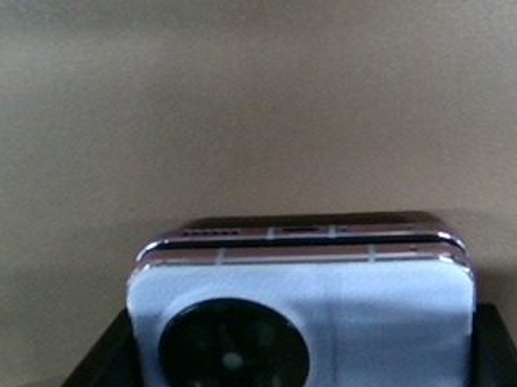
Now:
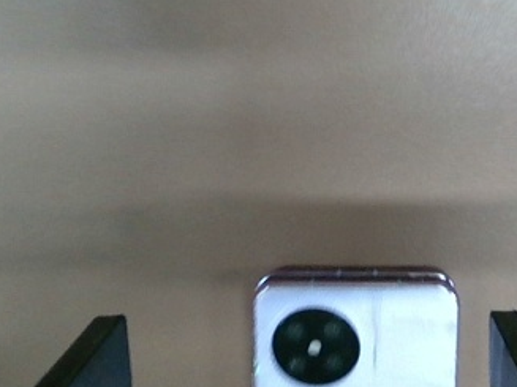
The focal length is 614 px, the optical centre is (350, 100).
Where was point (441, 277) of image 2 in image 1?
[445, 237]
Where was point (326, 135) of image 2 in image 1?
[244, 3]
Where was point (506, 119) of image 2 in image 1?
out of view
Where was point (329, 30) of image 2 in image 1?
out of view
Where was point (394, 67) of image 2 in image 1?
out of view
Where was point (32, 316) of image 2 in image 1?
out of view
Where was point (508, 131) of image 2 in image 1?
out of view
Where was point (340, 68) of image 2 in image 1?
out of view
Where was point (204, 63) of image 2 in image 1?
out of view
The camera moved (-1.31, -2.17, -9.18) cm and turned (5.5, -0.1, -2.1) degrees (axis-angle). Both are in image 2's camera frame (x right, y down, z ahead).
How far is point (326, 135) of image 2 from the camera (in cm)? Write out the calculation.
Same point in image 1: (244, 3)
Lens distortion: small
Corrected for the turn = (244, 3) rotated by (-5.5, 0.1, 2.1) degrees = (249, 59)
Disparity in x = 249 - 326 = -77 px
Pixels from centre = 249 - 350 = -101 px
Depth = (focal length * move right - pixels from centre * move ahead) / disparity = (614 * (-1.31) - (-101) * (-9.18)) / (-77) = (-804.34 - 927.18) / (-77) = -1731.52 / (-77) = 22.5 cm
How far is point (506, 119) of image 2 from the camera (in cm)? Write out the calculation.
Same point in image 1: out of view, so can't triangulate
Depth by eye ≈ 22.2 cm
